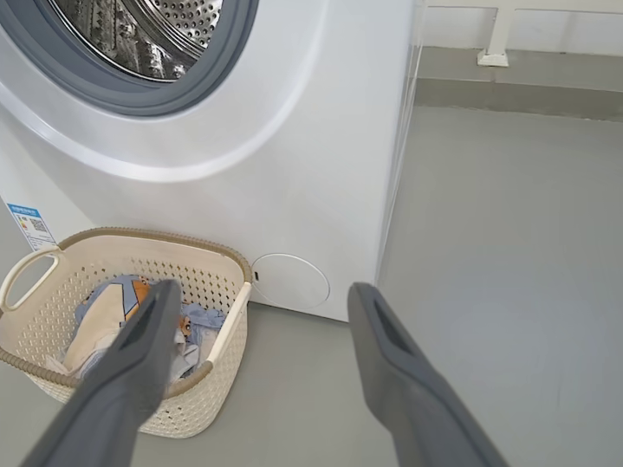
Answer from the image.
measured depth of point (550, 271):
0.673 meters
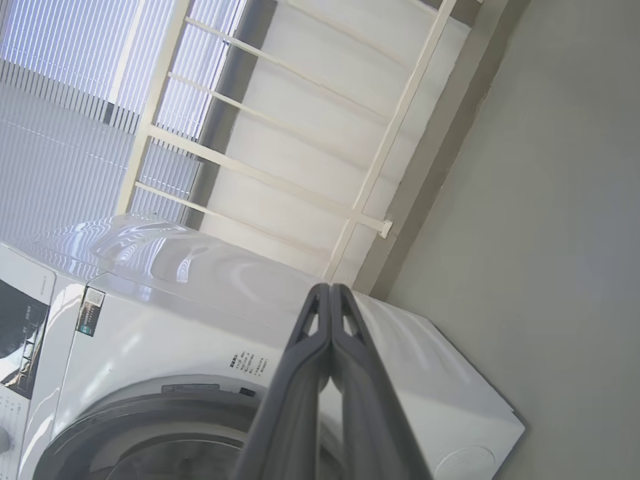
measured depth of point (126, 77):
1.112 meters
